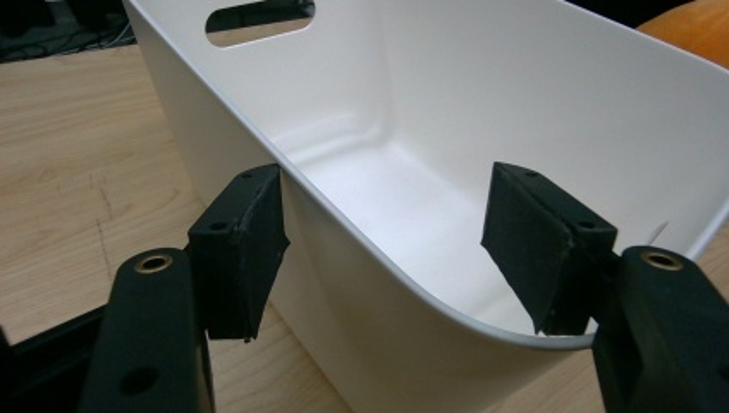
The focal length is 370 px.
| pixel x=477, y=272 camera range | 25 centimeters |
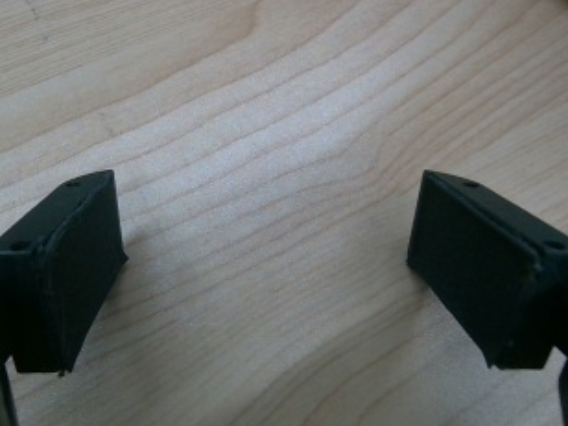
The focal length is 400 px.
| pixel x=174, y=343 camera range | 10 centimeters |
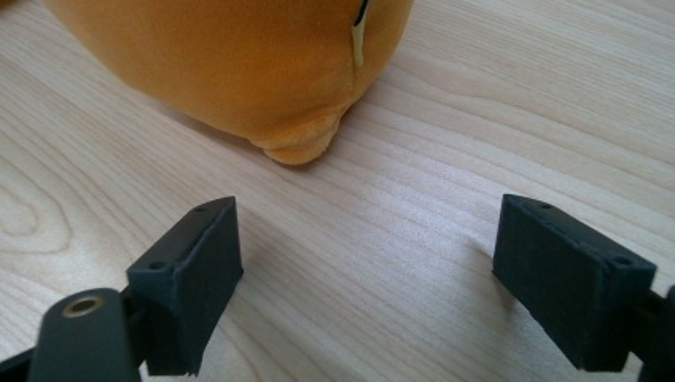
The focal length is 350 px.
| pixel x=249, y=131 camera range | 10 centimeters |
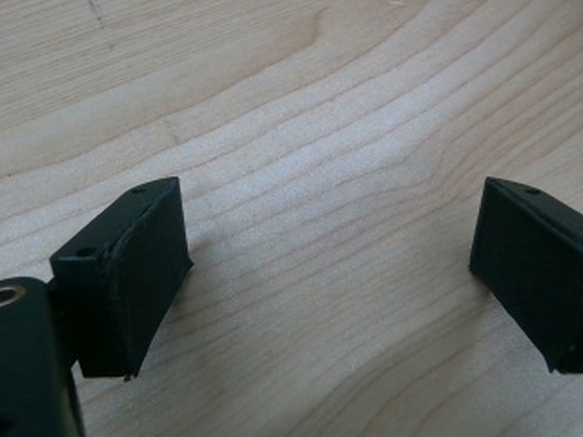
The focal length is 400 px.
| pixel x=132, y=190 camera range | 9 centimeters |
